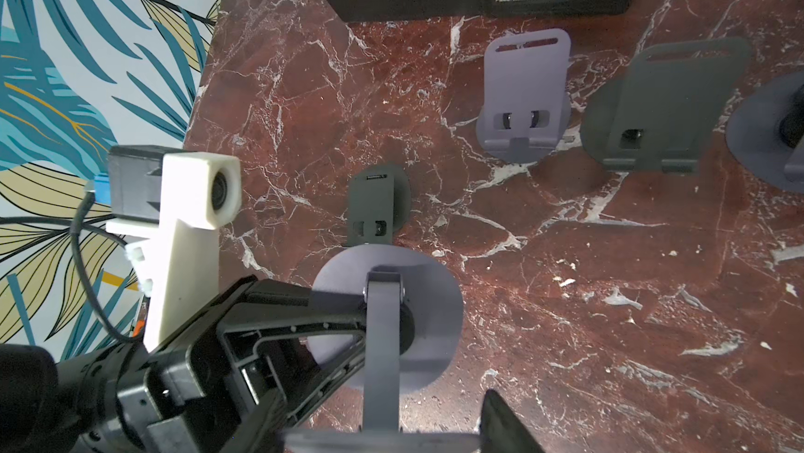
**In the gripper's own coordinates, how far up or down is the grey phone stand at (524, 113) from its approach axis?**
up: 0.052 m

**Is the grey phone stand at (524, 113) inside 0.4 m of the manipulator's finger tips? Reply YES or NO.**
YES

